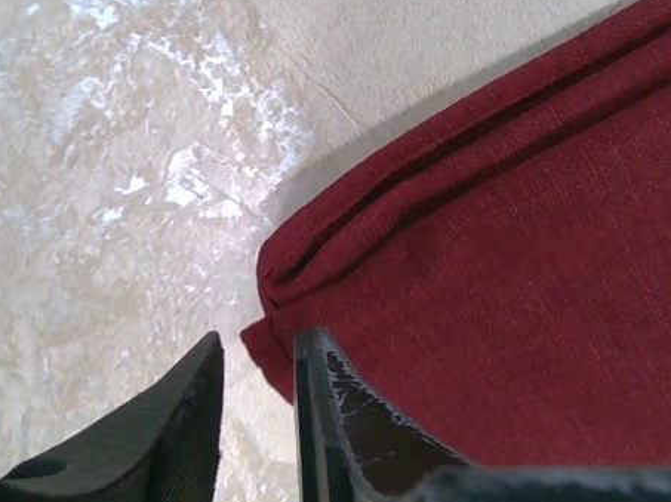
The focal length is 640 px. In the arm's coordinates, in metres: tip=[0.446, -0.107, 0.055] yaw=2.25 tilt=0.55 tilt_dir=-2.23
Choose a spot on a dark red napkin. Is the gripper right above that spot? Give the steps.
Dark red napkin: pixel (608, 268)
Where the gripper would land: (285, 300)
Gap right in the picture ~ 0.085 m
Gap up in the picture ~ 0.010 m
Picture right, in the arm's axes = (cos(yaw), sin(yaw)) = (cos(2.25), sin(2.25)) = (-0.628, 0.778)
Picture up, in the arm's axes = (-sin(yaw), cos(yaw)) = (-0.778, -0.628)
Move = gap right * picture right + gap up * picture up = 0.085 * (-0.628, 0.778) + 0.010 * (-0.778, -0.628) = (-0.061, 0.060) m
New position = tip + move = (0.446, -0.107) + (-0.061, 0.060) = (0.385, -0.047) m
Distance to move = sqrt((-0.061)**2 + 0.060**2) = 0.086 m
Lined up (within 0.02 m)? 0.086 >= 0.02, so no
